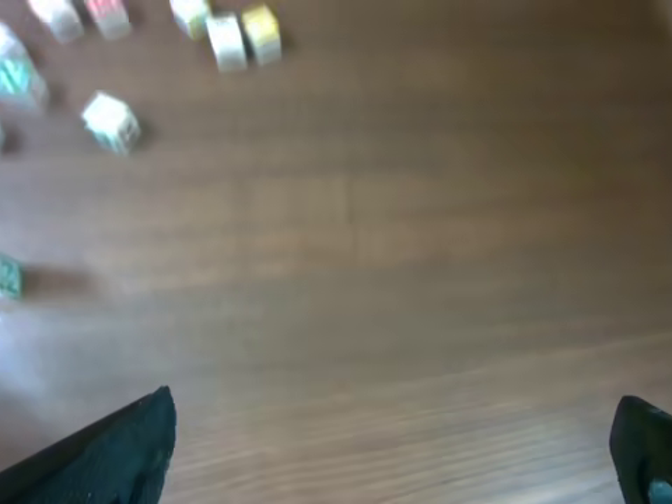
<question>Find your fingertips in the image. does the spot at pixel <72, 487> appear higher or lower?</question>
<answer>lower</answer>
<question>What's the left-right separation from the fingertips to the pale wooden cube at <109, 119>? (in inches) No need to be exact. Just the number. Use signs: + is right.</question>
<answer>-11</answer>
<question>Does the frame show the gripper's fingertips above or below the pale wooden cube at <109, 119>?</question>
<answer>below</answer>
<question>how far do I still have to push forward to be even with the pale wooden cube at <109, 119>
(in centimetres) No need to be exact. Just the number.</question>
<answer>36</answer>
